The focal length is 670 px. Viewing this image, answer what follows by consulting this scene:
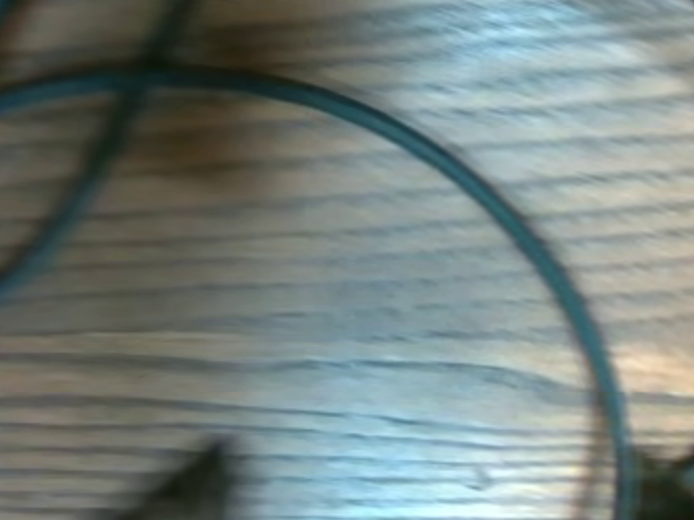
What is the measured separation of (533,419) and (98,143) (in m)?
0.107

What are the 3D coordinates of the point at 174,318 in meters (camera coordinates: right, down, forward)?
(-0.034, 0.012, 0.141)

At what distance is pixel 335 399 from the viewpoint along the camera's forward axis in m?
0.148

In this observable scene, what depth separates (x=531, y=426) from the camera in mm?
151

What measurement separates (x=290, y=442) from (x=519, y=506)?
5.7 centimetres

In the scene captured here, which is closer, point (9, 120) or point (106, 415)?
point (9, 120)

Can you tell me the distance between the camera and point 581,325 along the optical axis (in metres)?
0.140

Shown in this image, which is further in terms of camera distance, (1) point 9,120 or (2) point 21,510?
(2) point 21,510

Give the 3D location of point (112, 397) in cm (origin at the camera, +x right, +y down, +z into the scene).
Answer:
(-4.8, 2.8, 14.7)

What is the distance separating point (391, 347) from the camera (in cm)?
14.4

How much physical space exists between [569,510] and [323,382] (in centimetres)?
6.9

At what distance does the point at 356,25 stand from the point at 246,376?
0.245 feet

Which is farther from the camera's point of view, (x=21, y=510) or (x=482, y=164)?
(x=21, y=510)

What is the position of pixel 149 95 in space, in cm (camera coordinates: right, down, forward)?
(-3.5, -3.0, 12.6)

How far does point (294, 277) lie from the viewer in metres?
0.138

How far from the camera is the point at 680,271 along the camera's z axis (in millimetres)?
138

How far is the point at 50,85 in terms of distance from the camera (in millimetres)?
125

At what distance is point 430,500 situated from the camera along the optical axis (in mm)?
157

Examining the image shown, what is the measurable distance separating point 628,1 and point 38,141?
112mm

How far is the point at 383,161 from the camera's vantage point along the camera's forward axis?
5.13 inches

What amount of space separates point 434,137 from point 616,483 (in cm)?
9.6
